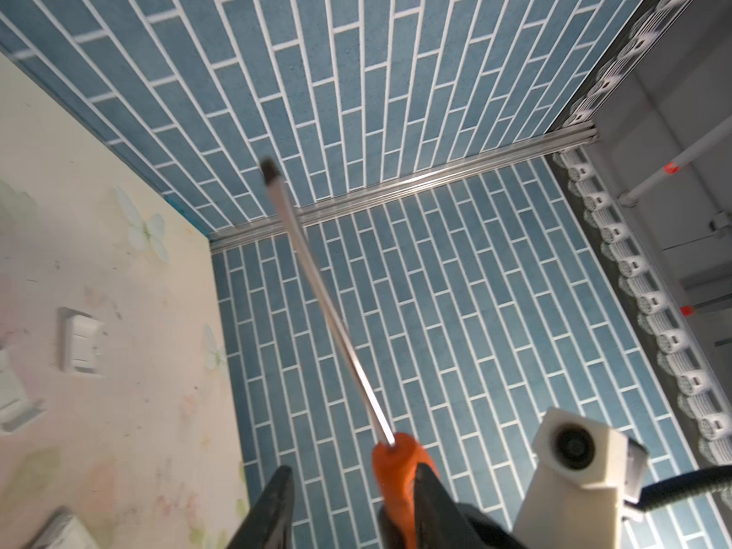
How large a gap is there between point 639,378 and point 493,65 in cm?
63.0

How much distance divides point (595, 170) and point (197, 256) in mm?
929

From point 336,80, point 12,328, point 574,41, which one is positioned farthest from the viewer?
point 574,41

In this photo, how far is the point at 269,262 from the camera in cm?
73.5

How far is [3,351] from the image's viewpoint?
220 millimetres

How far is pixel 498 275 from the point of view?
2.324 feet

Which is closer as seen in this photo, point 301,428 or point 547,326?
point 301,428

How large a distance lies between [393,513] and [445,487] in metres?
0.566

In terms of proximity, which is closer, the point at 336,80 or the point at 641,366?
the point at 336,80

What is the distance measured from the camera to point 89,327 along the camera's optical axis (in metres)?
0.304

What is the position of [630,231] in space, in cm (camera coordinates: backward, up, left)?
(-74.0, 8.6, -59.7)

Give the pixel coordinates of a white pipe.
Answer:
[707,137]

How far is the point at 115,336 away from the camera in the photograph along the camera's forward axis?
33.5cm

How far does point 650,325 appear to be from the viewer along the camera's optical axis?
2.211ft

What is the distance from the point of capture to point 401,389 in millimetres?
636

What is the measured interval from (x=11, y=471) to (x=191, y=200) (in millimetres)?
499

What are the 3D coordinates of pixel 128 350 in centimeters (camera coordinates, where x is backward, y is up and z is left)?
(-34.8, -8.5, 28.4)

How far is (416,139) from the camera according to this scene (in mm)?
659
